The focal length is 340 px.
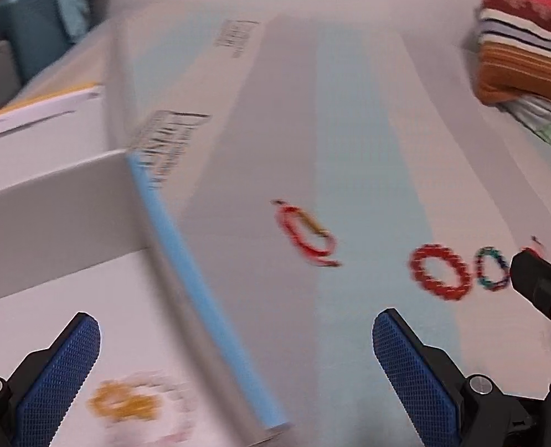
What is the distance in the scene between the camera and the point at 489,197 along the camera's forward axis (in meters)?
0.474

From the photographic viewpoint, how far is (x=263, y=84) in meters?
0.673

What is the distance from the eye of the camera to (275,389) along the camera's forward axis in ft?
0.823

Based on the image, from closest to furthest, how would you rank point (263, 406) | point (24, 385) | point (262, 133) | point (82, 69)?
point (24, 385) < point (263, 406) < point (262, 133) < point (82, 69)

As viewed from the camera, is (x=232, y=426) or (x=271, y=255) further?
(x=271, y=255)

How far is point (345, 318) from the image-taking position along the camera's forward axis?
302mm

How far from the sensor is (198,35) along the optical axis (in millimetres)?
854

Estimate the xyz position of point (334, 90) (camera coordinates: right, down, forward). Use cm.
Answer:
(13.1, -28.2, 68.2)

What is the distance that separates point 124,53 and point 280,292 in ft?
2.557

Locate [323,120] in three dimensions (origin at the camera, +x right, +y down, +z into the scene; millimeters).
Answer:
(86, -180, 578)

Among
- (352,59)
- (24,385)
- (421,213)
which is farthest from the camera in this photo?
(352,59)

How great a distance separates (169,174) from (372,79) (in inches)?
22.60

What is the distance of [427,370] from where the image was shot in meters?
0.078

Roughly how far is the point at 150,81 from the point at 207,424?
0.667 metres

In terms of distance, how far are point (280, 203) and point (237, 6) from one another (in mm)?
960

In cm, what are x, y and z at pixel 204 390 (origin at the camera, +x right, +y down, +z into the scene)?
(-5.3, 13.2, 24.2)

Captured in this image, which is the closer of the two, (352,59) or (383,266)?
(383,266)

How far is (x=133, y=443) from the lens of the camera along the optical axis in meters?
0.200

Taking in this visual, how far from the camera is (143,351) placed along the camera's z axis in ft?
0.840

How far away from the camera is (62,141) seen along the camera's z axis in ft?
1.321

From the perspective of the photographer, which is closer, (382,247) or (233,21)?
(382,247)

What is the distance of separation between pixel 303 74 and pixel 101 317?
66.9 cm

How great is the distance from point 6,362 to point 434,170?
2.015ft
